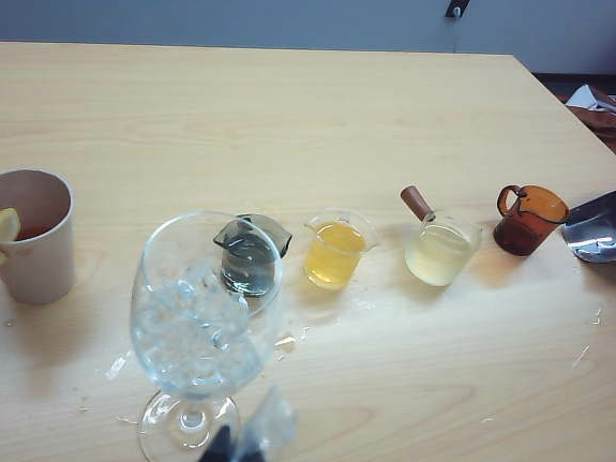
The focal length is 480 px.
### Give your best guess for how wide the amber cup located at [538, 211] is. Answer in m. Digits only.
0.079

### depth of the amber cup located at [538, 211]
Answer in m. Digits only.
0.536

